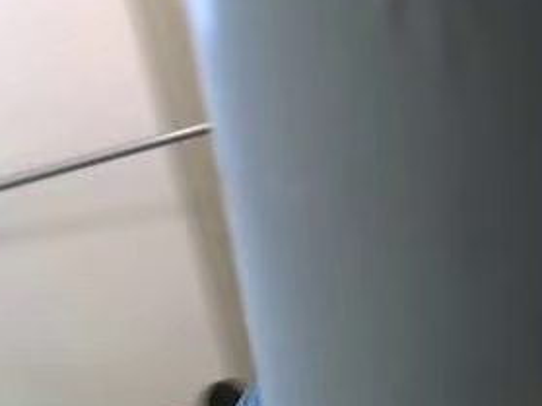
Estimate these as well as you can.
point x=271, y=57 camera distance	0.068 meters
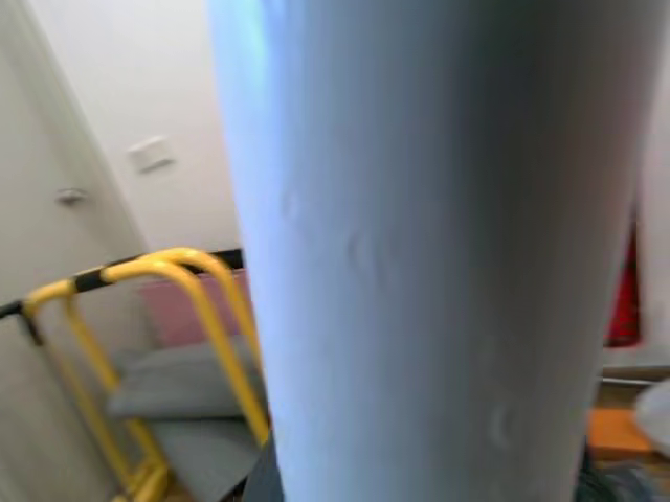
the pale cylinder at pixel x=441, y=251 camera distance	0.040 meters
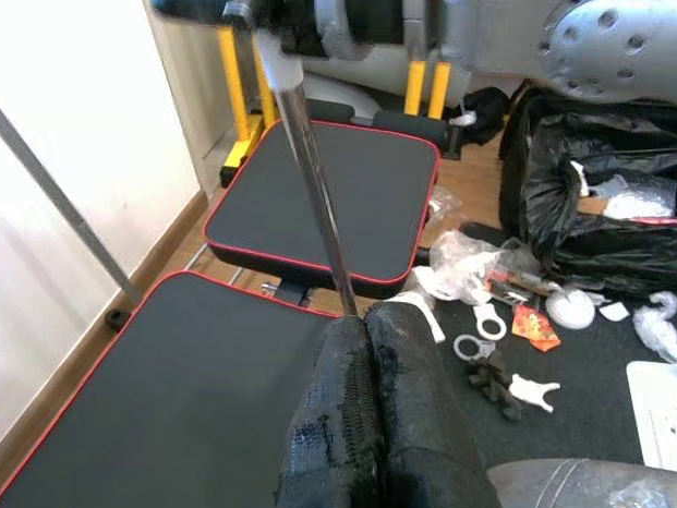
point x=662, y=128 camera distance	0.975 meters
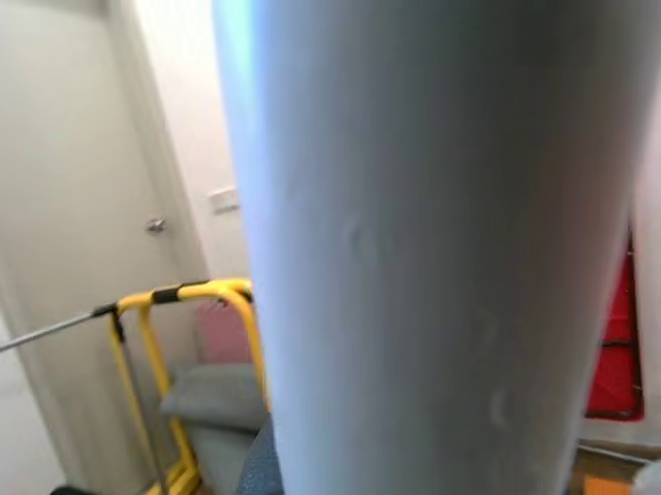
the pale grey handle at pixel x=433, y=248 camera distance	0.040 meters
